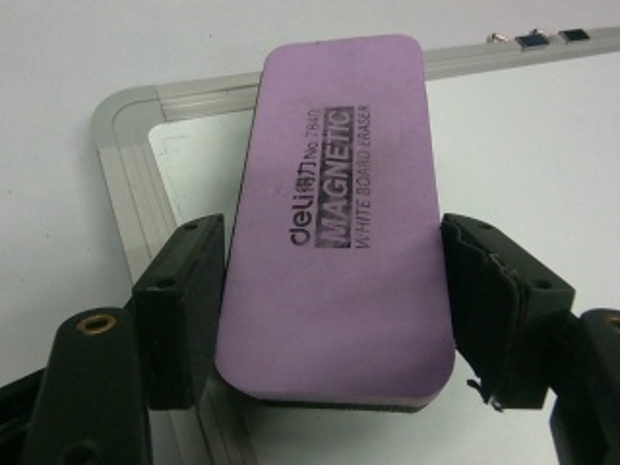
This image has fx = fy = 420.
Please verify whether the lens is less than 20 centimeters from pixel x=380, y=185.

Yes

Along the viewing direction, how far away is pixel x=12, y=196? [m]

Around 0.133 meters

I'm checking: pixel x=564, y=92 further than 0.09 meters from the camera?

Yes

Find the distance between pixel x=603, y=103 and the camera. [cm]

Around 21.7 centimeters

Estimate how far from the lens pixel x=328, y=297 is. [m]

Around 0.089 meters

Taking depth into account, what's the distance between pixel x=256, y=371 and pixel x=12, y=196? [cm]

Around 10.8 centimeters

